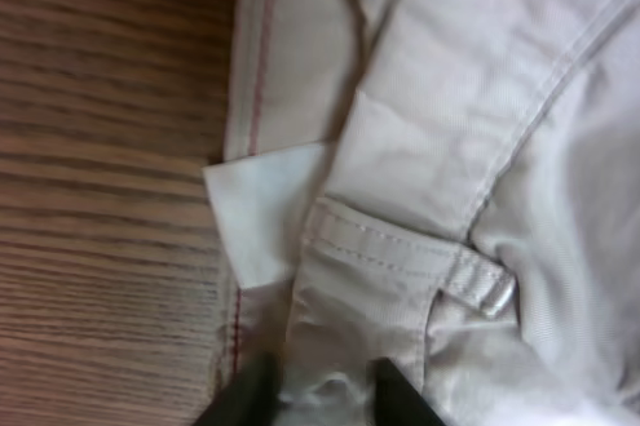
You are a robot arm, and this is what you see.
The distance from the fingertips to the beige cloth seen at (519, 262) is 6.3 cm.
